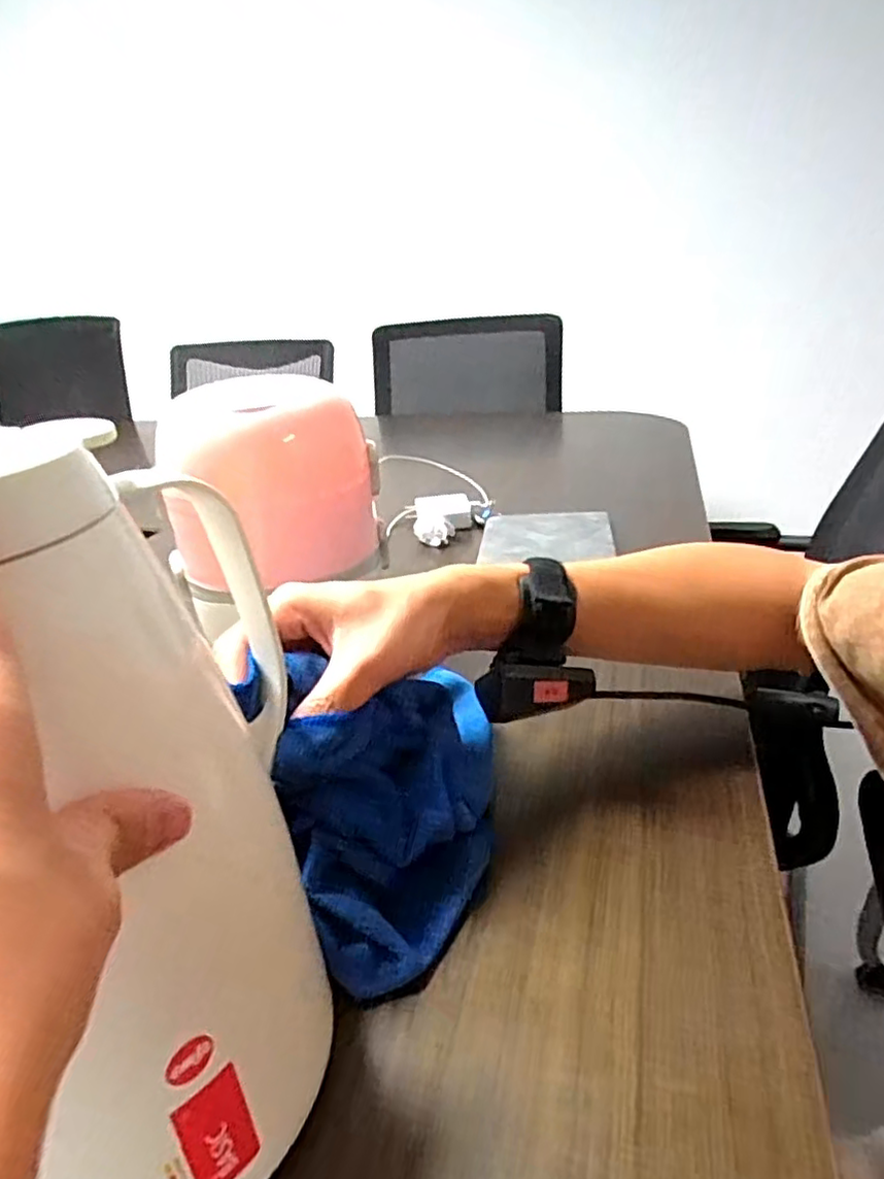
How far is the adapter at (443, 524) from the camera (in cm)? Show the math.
Edge pixels: (413, 524), (473, 524)
Real size ≈ 7.4 cm
Size in pixels = 473 - 413 = 60 px
Focal length ≈ 680 px
Distance from the camera = focal length * real size / size in pixels = 680 * 7.4 / 60 = 83.9 cm
